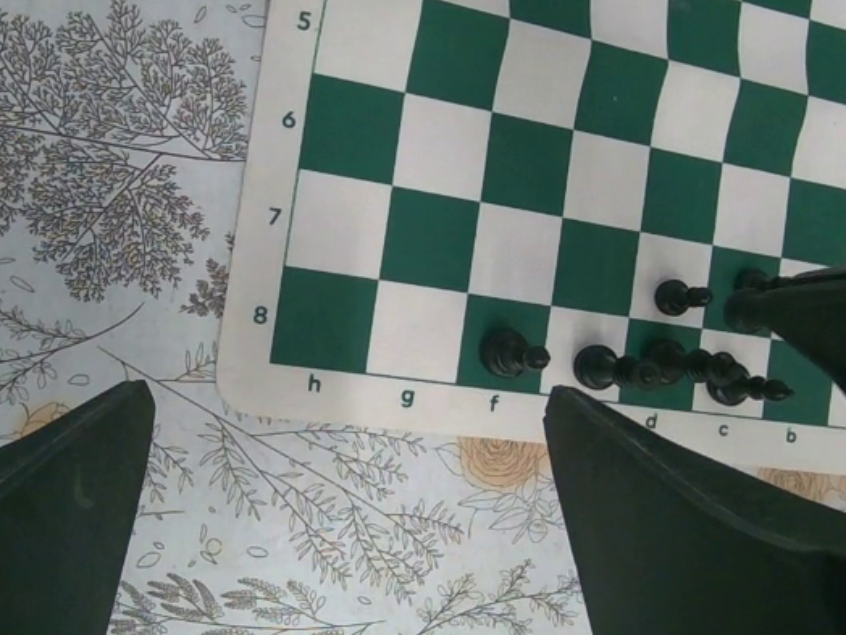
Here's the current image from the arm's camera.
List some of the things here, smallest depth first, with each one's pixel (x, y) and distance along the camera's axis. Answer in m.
black chess piece: [504, 353], 0.271 m
black chess piece: [596, 367], 0.280 m
black chess piece: [759, 388], 0.284 m
black chess piece: [675, 362], 0.285 m
black chess piece: [674, 298], 0.292 m

